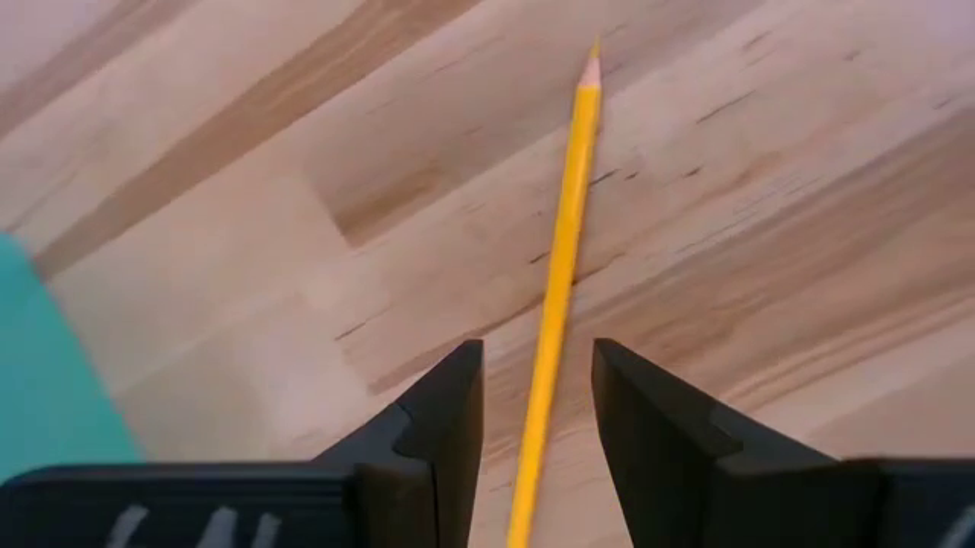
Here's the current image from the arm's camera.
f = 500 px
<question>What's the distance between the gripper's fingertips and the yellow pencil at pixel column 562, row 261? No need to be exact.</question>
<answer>6 cm</answer>
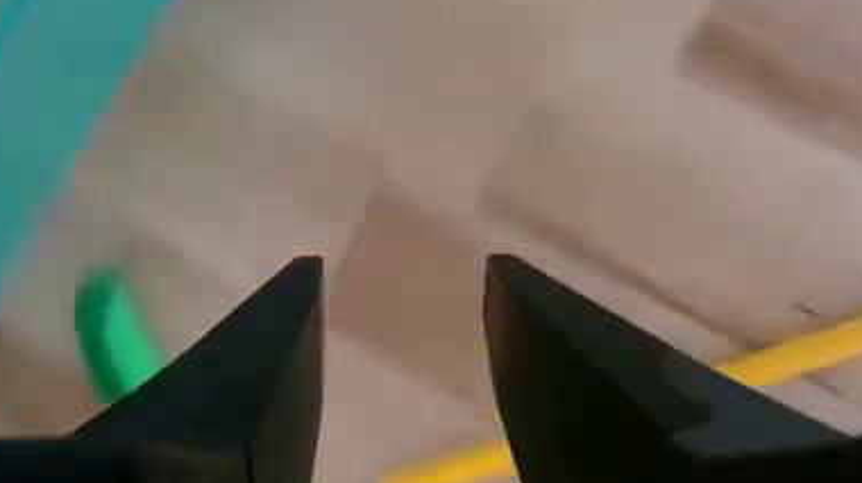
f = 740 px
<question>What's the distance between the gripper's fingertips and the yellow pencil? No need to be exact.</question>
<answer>11 cm</answer>
